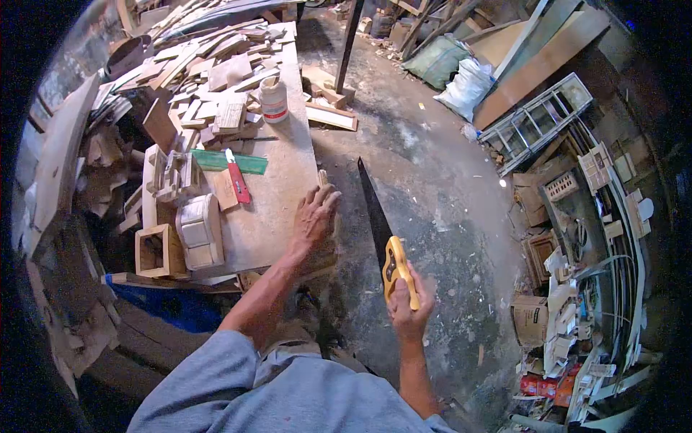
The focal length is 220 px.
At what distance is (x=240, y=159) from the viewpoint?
51.2 centimetres

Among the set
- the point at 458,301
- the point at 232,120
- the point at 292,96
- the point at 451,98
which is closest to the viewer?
the point at 232,120

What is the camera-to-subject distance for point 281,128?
0.58 meters

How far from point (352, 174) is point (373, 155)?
0.28 meters

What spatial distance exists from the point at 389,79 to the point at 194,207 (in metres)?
2.28

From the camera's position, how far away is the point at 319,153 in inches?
62.33

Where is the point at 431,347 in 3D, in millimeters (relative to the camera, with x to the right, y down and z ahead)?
(568, 873, 1318)

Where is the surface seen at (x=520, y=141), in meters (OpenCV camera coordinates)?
(1.639, -0.796, 1.582)

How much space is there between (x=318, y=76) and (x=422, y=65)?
111.9cm

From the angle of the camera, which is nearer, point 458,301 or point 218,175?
point 218,175

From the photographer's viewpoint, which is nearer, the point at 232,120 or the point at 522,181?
the point at 232,120

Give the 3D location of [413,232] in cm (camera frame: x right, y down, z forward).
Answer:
(44.2, 6.4, 153.8)

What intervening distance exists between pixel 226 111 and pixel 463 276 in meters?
1.73

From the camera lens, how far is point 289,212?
51.7 cm

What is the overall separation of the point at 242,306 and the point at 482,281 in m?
1.76

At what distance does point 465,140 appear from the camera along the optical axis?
6.307ft

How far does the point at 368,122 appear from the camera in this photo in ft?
5.79

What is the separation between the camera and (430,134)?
1.87 metres

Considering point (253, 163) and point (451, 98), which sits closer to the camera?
point (253, 163)

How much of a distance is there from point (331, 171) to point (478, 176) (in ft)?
4.66

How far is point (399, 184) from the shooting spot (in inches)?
64.96

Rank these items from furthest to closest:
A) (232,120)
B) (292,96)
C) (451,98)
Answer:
(451,98)
(292,96)
(232,120)

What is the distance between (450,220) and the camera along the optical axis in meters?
1.64
